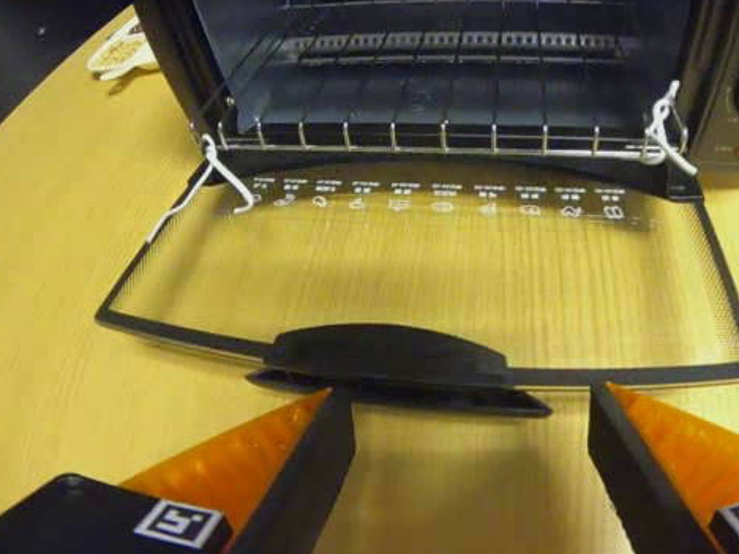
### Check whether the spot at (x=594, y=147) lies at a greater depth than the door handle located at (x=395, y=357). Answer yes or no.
Yes.

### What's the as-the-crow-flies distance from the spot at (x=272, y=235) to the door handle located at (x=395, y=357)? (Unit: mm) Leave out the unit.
127

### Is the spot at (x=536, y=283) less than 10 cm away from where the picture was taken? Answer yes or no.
No.

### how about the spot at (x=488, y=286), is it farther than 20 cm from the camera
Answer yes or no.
Yes.

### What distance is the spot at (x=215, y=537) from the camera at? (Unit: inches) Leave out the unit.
3.2

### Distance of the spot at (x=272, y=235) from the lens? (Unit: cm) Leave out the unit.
28.0

